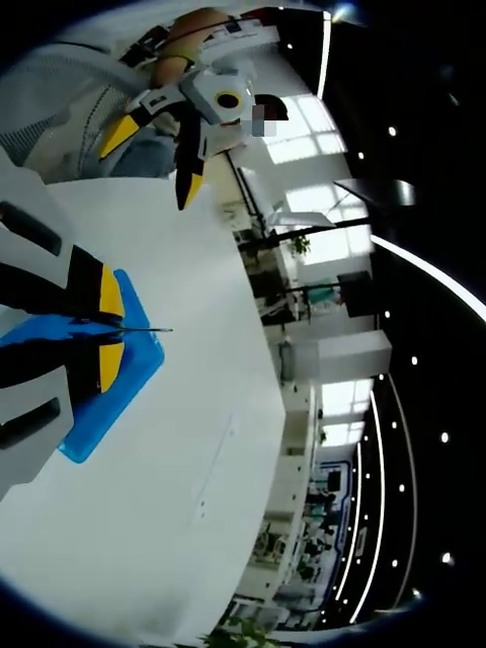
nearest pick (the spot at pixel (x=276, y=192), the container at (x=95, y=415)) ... The container at (x=95, y=415).
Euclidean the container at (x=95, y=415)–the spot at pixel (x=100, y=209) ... 0.26 m.
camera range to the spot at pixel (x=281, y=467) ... 2.16 m.
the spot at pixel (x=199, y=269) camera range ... 0.46 m.
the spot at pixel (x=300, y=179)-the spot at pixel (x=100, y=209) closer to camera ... The spot at pixel (x=100, y=209).
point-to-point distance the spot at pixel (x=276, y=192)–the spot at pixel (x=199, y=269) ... 4.02 m.
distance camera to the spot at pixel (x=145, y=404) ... 0.27 m.
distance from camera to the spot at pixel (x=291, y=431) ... 3.10 m.
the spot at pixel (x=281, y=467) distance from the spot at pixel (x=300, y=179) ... 4.71 m.
